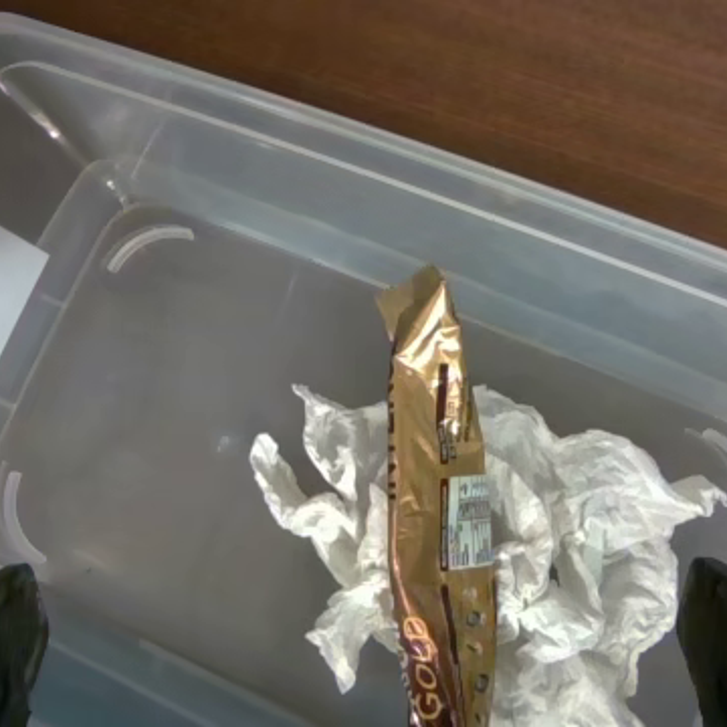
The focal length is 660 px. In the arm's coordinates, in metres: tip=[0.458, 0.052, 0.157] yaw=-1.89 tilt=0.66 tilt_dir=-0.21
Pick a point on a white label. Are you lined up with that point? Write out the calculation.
White label: at (471, 554)
Where the gripper would land if lowered straight down: (394, 544)
Error right in the picture ≈ 0.024 m
Error up in the picture ≈ -0.004 m
Picture right, in the arm's axes = (cos(yaw), sin(yaw)) = (cos(-1.89), sin(-1.89)) = (-0.314, -0.949)
Picture up, in the arm's axes = (-sin(yaw), cos(yaw)) = (0.949, -0.314)
Move = error right × picture right + error up × picture up = 0.024 × (-0.314, -0.949) + (-0.004) × (0.949, -0.314) = (-0.011, -0.022) m
New position = tip + move = (0.458, 0.052) + (-0.011, -0.022) = (0.447, 0.030) m
Length of the move = √((-0.011)² + (-0.022)²) = 0.025 m
Lined up (within 0.02 m)? 0.025 ≥ 0.02, so no
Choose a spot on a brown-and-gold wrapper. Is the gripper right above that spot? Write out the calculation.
Brown-and-gold wrapper: at (439, 495)
Where the gripper would land if lowered straight down: (394, 544)
Error right in the picture ≈ 0.014 m
Error up in the picture ≈ 0.015 m
Picture right, in the arm's axes = (cos(yaw), sin(yaw)) = (cos(-1.89), sin(-1.89)) = (-0.314, -0.949)
Picture up, in the arm's axes = (-sin(yaw), cos(yaw)) = (0.949, -0.314)
Move = error right × picture right + error up × picture up = 0.014 × (-0.314, -0.949) + 0.015 × (0.949, -0.314) = (0.010, -0.018) m
New position = tip + move = (0.458, 0.052) + (0.010, -0.018) = (0.468, 0.034) m
Length of the move = √(0.010² + (-0.018)²) = 0.021 m
Lined up (within 0.02 m)? 0.021 ≥ 0.02, so no
